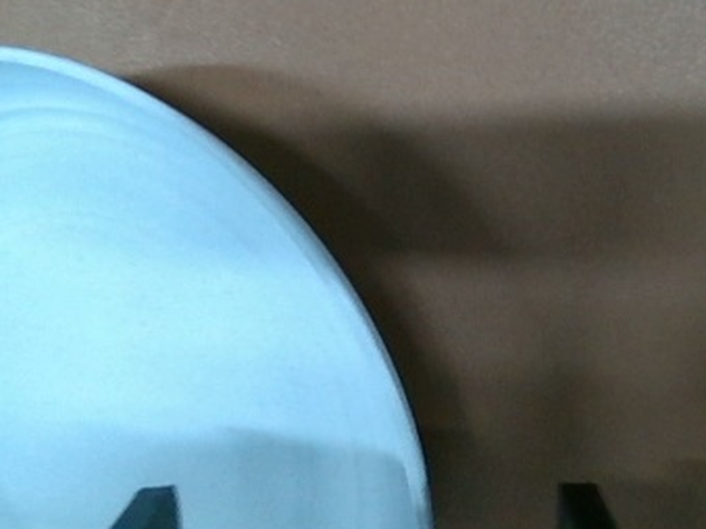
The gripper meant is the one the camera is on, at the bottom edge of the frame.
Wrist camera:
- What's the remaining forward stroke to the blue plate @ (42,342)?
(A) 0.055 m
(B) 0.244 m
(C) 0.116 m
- A
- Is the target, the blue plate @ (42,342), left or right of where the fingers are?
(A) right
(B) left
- B
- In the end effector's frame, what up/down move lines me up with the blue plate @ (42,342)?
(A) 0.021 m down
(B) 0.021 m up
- B
